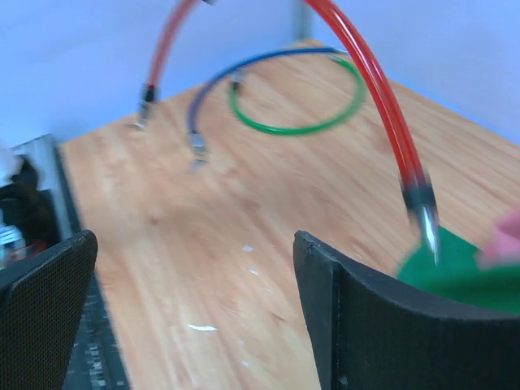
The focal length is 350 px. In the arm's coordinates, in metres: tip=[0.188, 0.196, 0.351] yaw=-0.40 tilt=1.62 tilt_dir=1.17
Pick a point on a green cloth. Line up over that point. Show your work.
Green cloth: at (512, 288)
Spot straight below the gripper: below the picture
Offset right in the picture ~ 0.295 m
Offset up in the picture ~ 0.090 m
Picture right, in the arm's axes = (cos(yaw), sin(yaw)) = (cos(-0.40), sin(-0.40)) = (0.921, -0.389)
Picture up, in the arm's axes = (-sin(yaw), cos(yaw)) = (0.389, 0.921)
Move = offset right * picture right + offset up * picture up = 0.295 * (0.921, -0.389) + 0.090 * (0.389, 0.921) = (0.307, -0.032) m
New position = tip + move = (0.188, 0.196) + (0.307, -0.032) = (0.495, 0.164) m
Length of the move = sqrt(0.307**2 + (-0.032)**2) = 0.309 m
Already lined up (within 0.02 m)? 0.309 >= 0.02, so no
